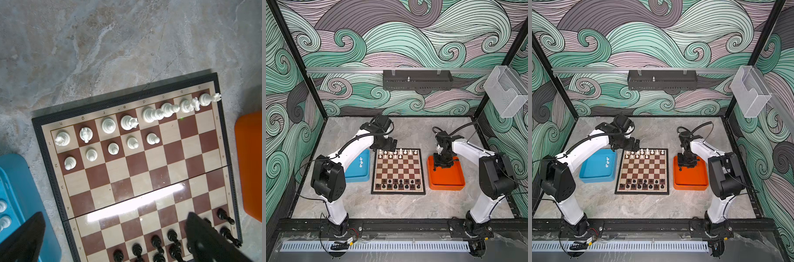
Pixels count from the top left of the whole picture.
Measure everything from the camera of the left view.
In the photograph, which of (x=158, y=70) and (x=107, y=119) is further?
(x=158, y=70)

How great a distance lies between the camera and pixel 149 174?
0.767 feet

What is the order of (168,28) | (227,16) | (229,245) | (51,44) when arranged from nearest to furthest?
1. (229,245)
2. (51,44)
3. (168,28)
4. (227,16)

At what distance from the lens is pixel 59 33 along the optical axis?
204 mm

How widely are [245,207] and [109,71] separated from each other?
338 millimetres

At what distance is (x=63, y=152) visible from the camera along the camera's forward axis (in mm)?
199

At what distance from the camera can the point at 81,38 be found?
0.211m

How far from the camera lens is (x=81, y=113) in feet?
0.664

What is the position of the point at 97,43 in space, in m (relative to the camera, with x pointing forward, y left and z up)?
(0.218, 0.051, 0.122)

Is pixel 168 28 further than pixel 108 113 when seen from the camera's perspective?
Yes

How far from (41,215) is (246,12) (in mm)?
391

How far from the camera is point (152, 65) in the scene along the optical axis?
0.241m

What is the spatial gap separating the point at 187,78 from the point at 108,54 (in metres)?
0.135

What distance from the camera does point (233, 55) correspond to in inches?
10.85

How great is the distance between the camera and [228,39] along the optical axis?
0.891ft

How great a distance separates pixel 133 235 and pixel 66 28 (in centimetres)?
30.9

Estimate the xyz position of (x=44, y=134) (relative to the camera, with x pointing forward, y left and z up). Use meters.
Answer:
(0.191, 0.120, -0.004)

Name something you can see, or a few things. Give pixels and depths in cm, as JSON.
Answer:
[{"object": "board", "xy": [135, 159], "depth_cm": 22.6}]
